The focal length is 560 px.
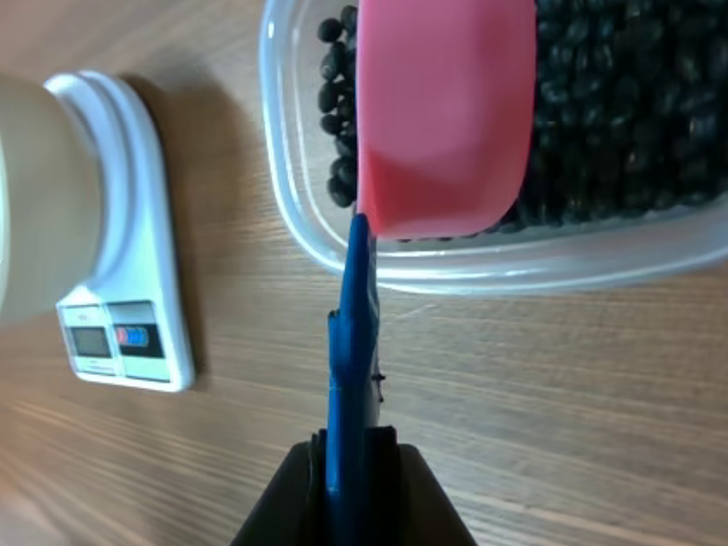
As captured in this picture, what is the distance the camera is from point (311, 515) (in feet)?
0.236

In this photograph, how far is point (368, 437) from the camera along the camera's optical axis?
0.080m

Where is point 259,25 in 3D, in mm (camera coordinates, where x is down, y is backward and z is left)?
(-133, -299, 56)

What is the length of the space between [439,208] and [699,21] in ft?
0.297

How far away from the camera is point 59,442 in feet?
1.739

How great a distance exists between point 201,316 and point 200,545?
165mm

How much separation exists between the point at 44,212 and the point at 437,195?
0.264 meters

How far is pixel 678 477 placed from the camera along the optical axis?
192 mm

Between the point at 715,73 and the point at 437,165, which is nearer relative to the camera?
the point at 437,165

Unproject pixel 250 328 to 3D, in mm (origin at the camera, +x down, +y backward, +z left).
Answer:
(32, -329, 66)

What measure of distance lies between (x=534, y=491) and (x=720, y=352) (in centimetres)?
8.9

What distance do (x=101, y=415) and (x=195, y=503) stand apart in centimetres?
13.5

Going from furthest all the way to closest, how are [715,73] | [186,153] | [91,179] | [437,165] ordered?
1. [186,153]
2. [91,179]
3. [715,73]
4. [437,165]

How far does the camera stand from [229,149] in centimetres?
32.4

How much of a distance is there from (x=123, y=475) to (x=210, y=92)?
1.034 ft

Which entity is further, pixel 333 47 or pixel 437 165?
pixel 333 47

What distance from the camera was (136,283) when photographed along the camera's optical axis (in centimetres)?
36.0

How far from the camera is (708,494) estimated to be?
0.187m

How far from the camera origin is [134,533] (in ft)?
1.484

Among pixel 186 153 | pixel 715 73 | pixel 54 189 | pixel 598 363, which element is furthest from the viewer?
pixel 186 153

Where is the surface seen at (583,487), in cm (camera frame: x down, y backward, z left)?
(8.1, -21.3, -8.3)

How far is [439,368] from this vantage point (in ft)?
0.815

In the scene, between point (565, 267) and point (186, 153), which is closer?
point (565, 267)
